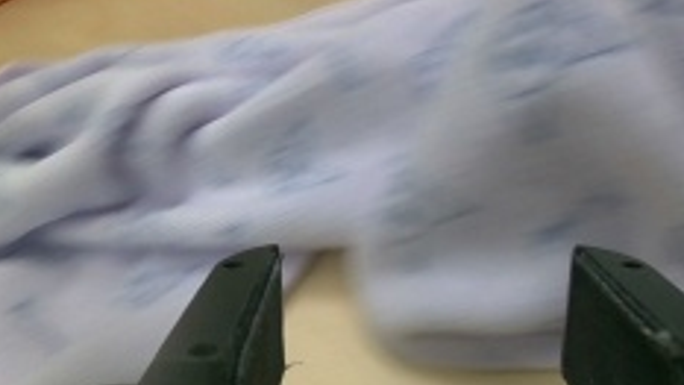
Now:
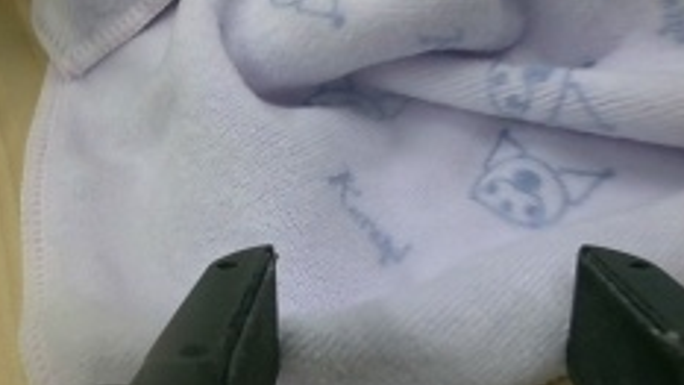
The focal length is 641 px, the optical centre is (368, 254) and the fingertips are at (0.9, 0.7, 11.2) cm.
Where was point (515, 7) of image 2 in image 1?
[121, 179]
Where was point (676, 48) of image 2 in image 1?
[216, 190]
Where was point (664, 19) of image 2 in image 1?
[209, 176]
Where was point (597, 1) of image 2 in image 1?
[168, 173]
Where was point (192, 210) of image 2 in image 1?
out of view
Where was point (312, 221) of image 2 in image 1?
out of view
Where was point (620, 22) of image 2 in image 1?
[187, 180]
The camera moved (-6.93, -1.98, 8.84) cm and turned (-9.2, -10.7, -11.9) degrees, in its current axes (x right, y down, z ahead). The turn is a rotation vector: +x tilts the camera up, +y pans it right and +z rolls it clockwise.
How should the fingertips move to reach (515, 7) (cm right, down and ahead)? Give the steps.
Match in image 1: (121, 179)
Lens distortion: small
Corrected for the turn = (121, 179) rotated by (9.2, 10.7, 11.9) degrees = (274, 42)
Parallax in x = 274 − 515 = -241 px
Pixels from centre = 274 − 368 = -94 px
Depth = (focal length × move right − pixels from centre × move ahead) ÷ parallax = (641 × (-6.93) − (-94) × 8.84) ÷ (-241) = (-4442.13 − (-830.96)) ÷ (-241) = -3611.17 ÷ (-241) = 15.0 cm
Right of the camera = (x − centre x) × depth ÷ focal length = (515 − 368) × 15.0 ÷ 641 = 3.4 cm
Down from the camera = (y − centre y) × depth ÷ focal length = (7 − 254) × 15.0 ÷ 641 = -5.8 cm
From the fingertips = (right, down, depth) − fingertips = (3.4, -5.8, 15.0) − (0.9, 0.7, 11.2) = (2.5, -6.5, 3.8) cm
Between the fingers? no
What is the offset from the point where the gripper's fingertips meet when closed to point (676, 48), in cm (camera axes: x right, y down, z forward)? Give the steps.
Match in image 1: (216, 190)
Lens distortion: small
Corrected for the turn = (216, 190) rotated by (9.2, 10.7, 11.9) degrees = (362, 69)
Parallax in x = 362 − 676 = -314 px
Pixels from centre = 362 − 368 = -6 px
Depth = (focal length × move right − pixels from centre × move ahead) ÷ parallax = (641 × (-6.93) − (-6) × 8.84) ÷ (-314) = (-4442.13 − (-53.04)) ÷ (-314) = -4389.09 ÷ (-314) = 14.0 cm
Right of the camera = (x − centre x) × depth ÷ focal length = (676 − 368) × 14.0 ÷ 641 = 6.7 cm
Down from the camera = (y − centre y) × depth ÷ focal length = (48 − 254) × 14.0 ÷ 641 = -4.5 cm
From the fingertips = (right, down, depth) − fingertips = (6.7, -4.5, 14.0) − (0.9, 0.7, 11.2) = (5.8, -5.2, 2.8) cm
Between the fingers? no
